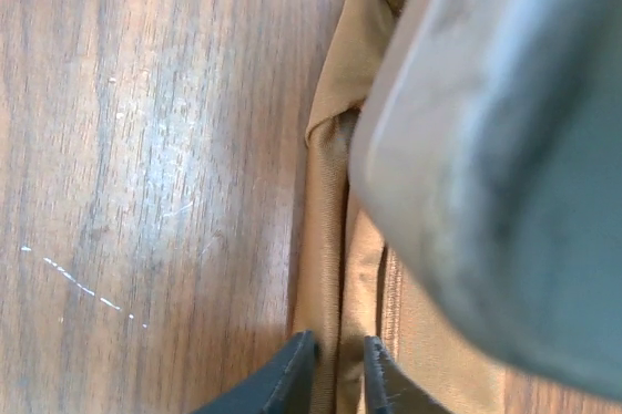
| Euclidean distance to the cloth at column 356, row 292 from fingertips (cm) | 2 |
